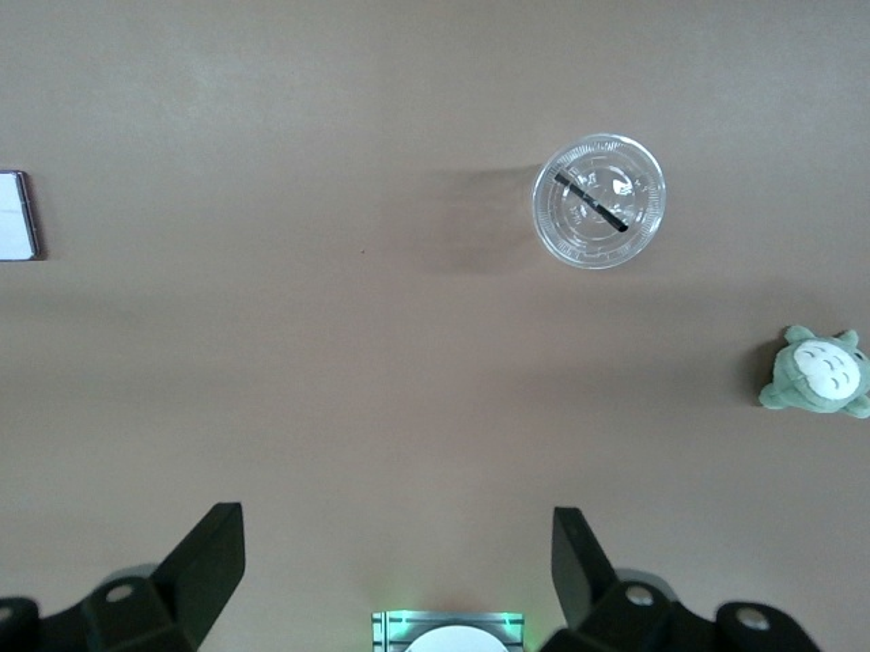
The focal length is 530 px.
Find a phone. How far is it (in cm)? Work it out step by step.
Location: (15, 215)
Opposite edges: (20, 171), (20, 261)
Apparent size = 261 - 171 = 90 px
Physical size ≈ 8.8 cm
Distance = focal length · physical size / apparent size = 530 · 8.8 / 90 = 51.8 cm
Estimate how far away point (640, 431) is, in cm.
59.9
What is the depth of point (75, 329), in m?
0.561
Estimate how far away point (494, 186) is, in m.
0.520
